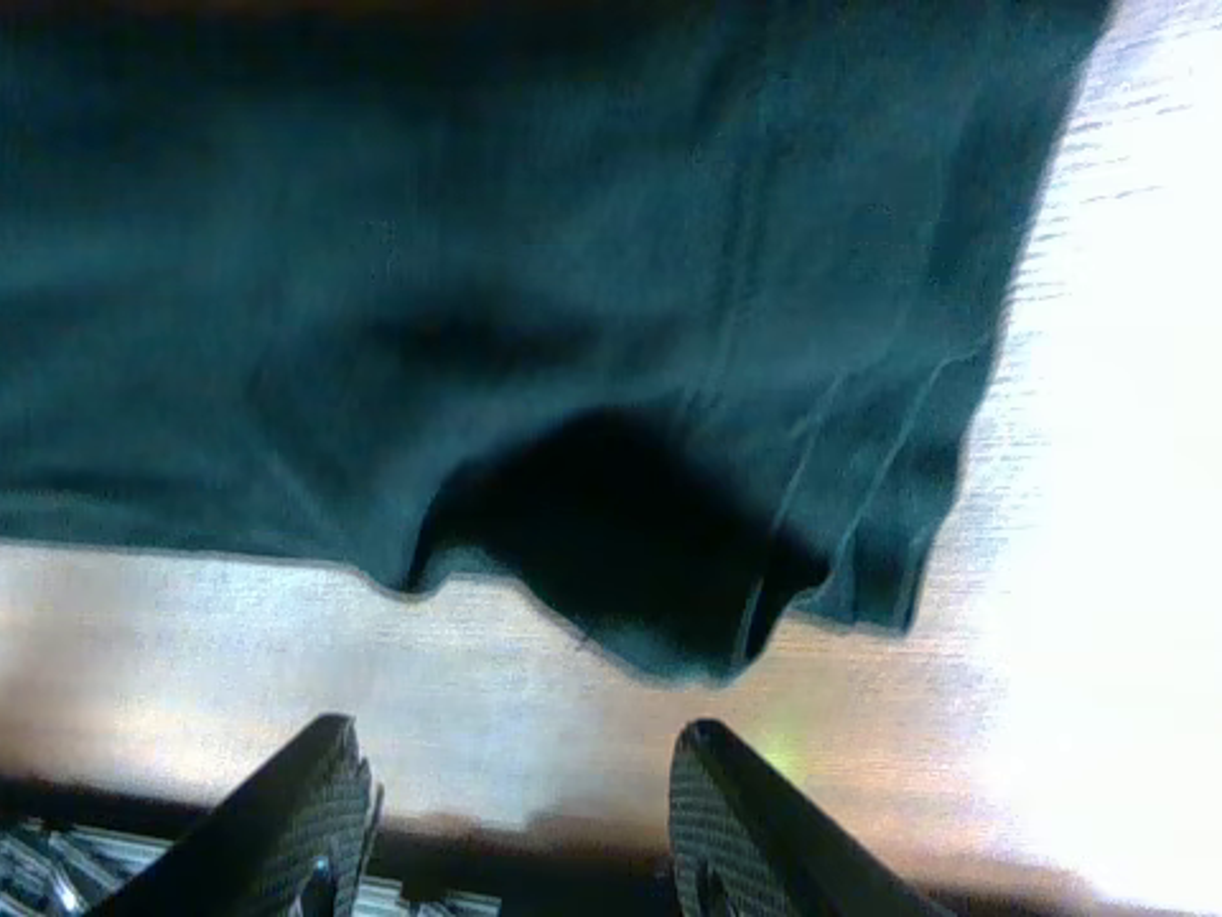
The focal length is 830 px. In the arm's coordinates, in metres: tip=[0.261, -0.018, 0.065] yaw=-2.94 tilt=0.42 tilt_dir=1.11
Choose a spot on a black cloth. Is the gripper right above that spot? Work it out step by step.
Black cloth: pixel (490, 291)
Going straight down, the gripper lands at: (616, 410)
Error right in the image ≈ -0.022 m
Error up in the image ≈ 0.018 m
Image right, in the arm's axes = (cos(yaw), sin(yaw)) = (cos(-2.94), sin(-2.94)) = (-0.980, -0.200)
Image up, in the arm's axes = (-sin(yaw), cos(yaw)) = (0.200, -0.980)
Move = error right × image right + error up × image up = -0.022 × (-0.980, -0.200) + 0.018 × (0.200, -0.980) = (0.025, -0.013) m
New position = tip + move = (0.261, -0.018) + (0.025, -0.013) = (0.286, -0.031) m
Length of the move = √(0.025² + (-0.013)²) = 0.028 m
Lined up (within 0.02 m)? 0.028 ≥ 0.02, so no
